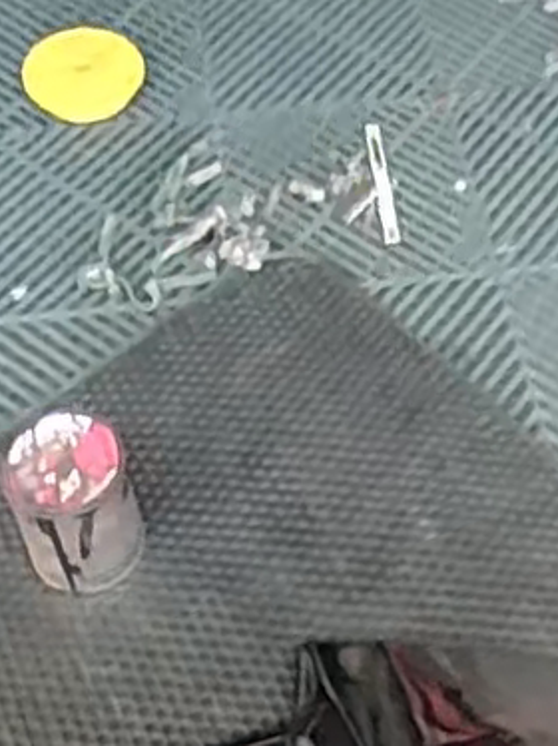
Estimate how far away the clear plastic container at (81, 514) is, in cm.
77.4
